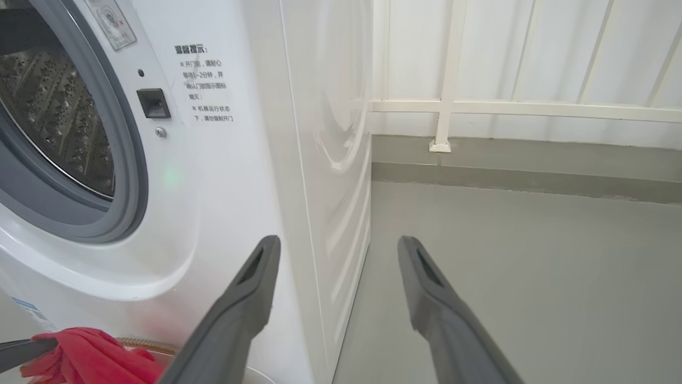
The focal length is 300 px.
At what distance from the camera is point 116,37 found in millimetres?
212

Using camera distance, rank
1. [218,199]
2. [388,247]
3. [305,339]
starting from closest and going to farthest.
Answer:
1. [218,199]
2. [305,339]
3. [388,247]

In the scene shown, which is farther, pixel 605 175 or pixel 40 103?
pixel 605 175

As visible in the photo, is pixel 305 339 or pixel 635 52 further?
pixel 635 52

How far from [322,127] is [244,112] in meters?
0.131

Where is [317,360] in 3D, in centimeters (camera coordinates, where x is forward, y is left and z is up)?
(37.2, 3.1, -22.0)

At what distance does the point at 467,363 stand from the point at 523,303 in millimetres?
692

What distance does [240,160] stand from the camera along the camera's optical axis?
8.41 inches

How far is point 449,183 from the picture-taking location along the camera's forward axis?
1.064m

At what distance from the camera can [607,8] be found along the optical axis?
875 mm

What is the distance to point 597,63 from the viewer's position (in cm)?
91.1

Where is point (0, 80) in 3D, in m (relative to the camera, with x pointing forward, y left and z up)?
(0.393, 0.476, 0.158)

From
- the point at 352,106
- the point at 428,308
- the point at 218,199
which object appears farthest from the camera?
the point at 352,106

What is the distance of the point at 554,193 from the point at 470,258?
0.470 meters

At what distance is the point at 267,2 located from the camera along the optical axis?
19.0 centimetres

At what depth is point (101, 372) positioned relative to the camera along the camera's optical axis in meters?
0.261

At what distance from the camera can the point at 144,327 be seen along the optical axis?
1.289 feet

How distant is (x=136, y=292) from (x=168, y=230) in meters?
0.134

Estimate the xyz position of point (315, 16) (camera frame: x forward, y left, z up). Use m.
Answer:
(0.270, 0.023, 0.150)

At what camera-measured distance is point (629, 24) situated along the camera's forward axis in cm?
90.4

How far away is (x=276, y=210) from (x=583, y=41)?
3.826 feet

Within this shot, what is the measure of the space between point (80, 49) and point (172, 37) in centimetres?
10.1

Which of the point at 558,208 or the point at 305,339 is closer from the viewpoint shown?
the point at 305,339
